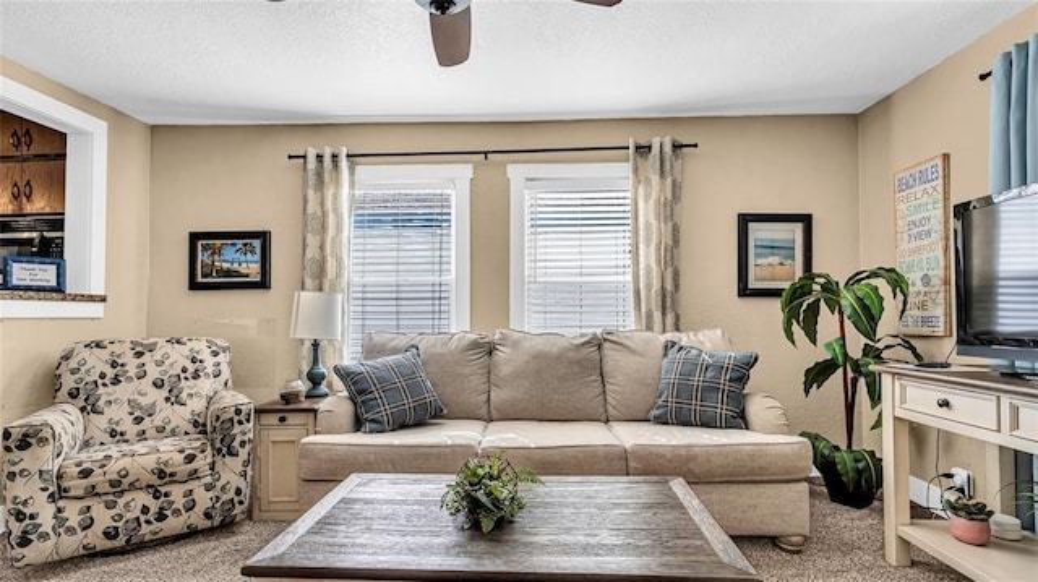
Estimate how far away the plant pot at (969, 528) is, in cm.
241.0
